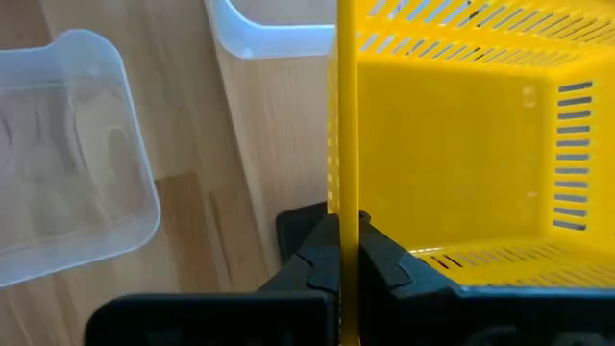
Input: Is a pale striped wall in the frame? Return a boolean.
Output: false
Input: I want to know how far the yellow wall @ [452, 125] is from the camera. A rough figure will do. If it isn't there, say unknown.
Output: about 0.20 m
